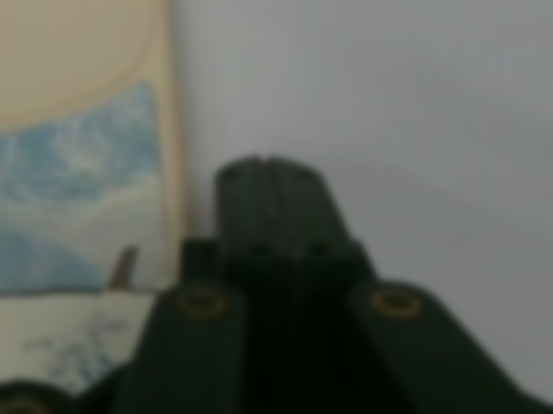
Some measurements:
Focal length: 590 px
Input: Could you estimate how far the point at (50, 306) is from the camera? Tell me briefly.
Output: Maybe 0.101 meters.
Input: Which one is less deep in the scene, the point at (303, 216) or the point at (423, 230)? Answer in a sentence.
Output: The closer one is the point at (303, 216).
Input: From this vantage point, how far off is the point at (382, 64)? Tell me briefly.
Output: About 0.135 meters from the camera.
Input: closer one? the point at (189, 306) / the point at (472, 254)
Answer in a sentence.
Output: I'd say the point at (189, 306).
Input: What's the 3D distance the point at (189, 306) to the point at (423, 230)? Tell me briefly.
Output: ~0.071 meters
